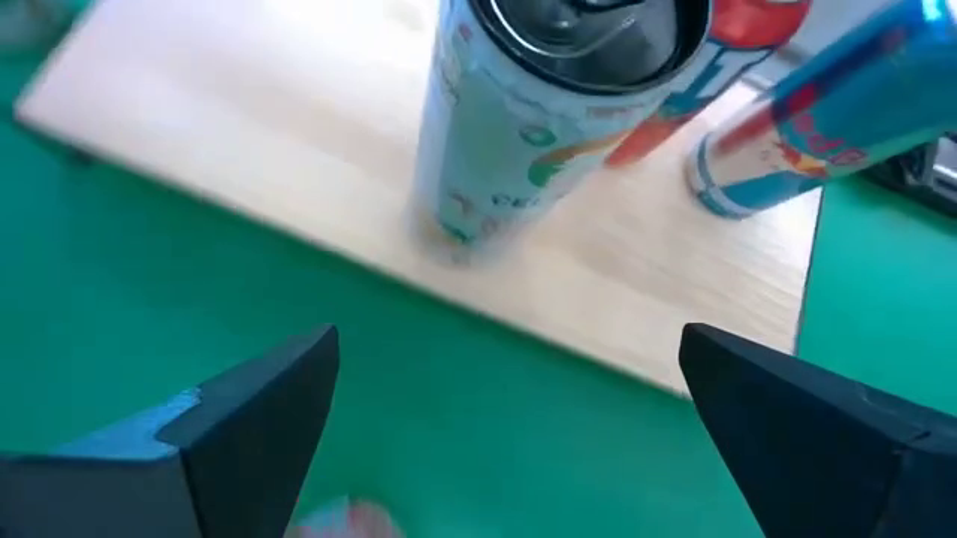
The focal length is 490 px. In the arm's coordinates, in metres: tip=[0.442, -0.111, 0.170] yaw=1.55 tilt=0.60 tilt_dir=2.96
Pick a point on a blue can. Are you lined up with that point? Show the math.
Blue can: pixel (862, 105)
Where the gripper would land if lowered straight down: (461, 369)
Offset right in the picture ≈ 0.138 m
Offset up in the picture ≈ 0.094 m
Picture right, in the arm's axes = (cos(yaw), sin(yaw)) = (cos(1.55), sin(1.55)) = (0.021, 1.000)
Picture up, in the arm's axes = (-sin(yaw), cos(yaw)) = (-1.000, 0.021)
Move = offset right × picture right + offset up × picture up = 0.138 × (0.021, 1.000) + 0.094 × (-1.000, 0.021) = (-0.091, 0.140) m
New position = tip + move = (0.442, -0.111) + (-0.091, 0.140) = (0.351, 0.029) m
Distance to move = √((-0.091)² + 0.140²) = 0.167 m
Lined up (within 0.02 m)? 0.167 ≥ 0.02, so no
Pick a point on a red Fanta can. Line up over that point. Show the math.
Red Fanta can: pixel (755, 24)
Where the gripper would land if lowered straight down: (461, 369)
Offset right in the picture ≈ 0.085 m
Offset up in the picture ≈ 0.109 m
Picture right, in the arm's axes = (cos(yaw), sin(yaw)) = (cos(1.55), sin(1.55)) = (0.021, 1.000)
Picture up, in the arm's axes = (-sin(yaw), cos(yaw)) = (-1.000, 0.021)
Move = offset right × picture right + offset up × picture up = 0.085 × (0.021, 1.000) + 0.109 × (-1.000, 0.021) = (-0.107, 0.087) m
New position = tip + move = (0.442, -0.111) + (-0.107, 0.087) = (0.335, -0.024) m
Distance to move = √((-0.107)² + 0.087²) = 0.138 m
Lined up already (within 0.02 m)? 0.138 ≥ 0.02, so no
